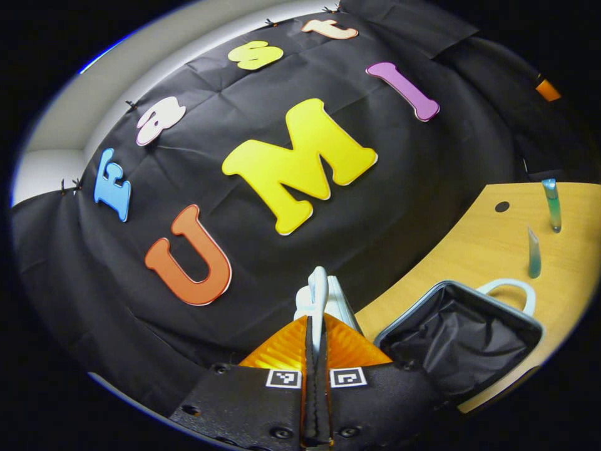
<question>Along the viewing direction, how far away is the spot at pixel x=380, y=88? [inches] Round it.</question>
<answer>Approx. 18 in.</answer>
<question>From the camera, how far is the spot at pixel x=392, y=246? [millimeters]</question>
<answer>Approx. 504 mm.</answer>
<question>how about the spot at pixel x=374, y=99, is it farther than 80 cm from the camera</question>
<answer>Nope.</answer>
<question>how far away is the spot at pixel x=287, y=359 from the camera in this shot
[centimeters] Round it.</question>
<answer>Approx. 8 cm.</answer>
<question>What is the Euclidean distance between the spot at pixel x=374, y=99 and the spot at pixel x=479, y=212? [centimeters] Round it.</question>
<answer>Approx. 52 cm.</answer>
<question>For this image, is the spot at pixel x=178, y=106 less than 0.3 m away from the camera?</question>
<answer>Nope.</answer>
